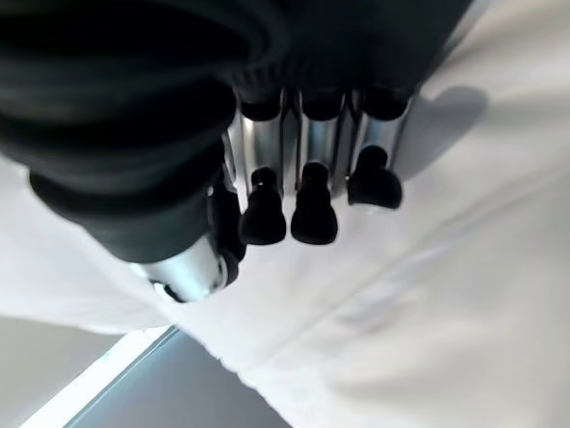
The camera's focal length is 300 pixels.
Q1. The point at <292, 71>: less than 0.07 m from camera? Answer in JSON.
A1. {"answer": false}

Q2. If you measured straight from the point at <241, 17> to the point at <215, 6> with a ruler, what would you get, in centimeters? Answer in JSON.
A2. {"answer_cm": 0.8}

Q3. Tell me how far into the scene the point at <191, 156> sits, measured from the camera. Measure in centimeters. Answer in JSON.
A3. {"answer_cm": 6.5}

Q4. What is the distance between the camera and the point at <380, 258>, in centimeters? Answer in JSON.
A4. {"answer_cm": 18.7}

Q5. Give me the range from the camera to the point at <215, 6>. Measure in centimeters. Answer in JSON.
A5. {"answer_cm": 5.7}

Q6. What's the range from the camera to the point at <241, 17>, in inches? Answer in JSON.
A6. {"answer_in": 2.5}

